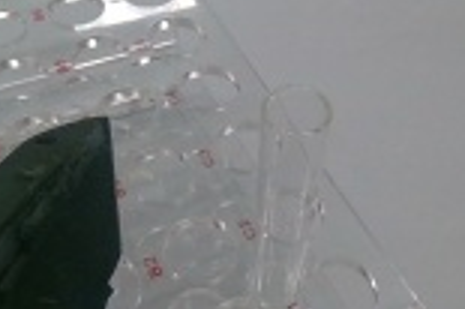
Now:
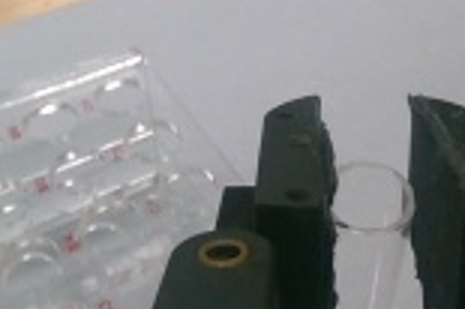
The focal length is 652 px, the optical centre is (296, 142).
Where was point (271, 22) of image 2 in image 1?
out of view
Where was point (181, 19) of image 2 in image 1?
out of view
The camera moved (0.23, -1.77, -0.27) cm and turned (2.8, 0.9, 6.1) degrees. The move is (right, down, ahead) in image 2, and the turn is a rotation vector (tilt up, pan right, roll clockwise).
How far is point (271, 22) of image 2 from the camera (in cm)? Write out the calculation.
Match in image 1: out of view, so can't triangulate
Estimated depth ≈ 36.8 cm
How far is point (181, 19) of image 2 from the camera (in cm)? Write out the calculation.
Match in image 1: out of view, so can't triangulate
Estimated depth ≈ 36.5 cm
